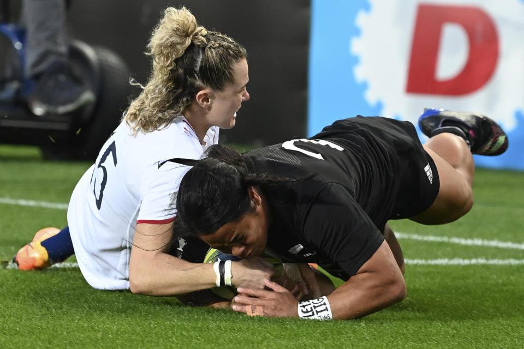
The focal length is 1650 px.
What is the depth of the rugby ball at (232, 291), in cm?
710.5
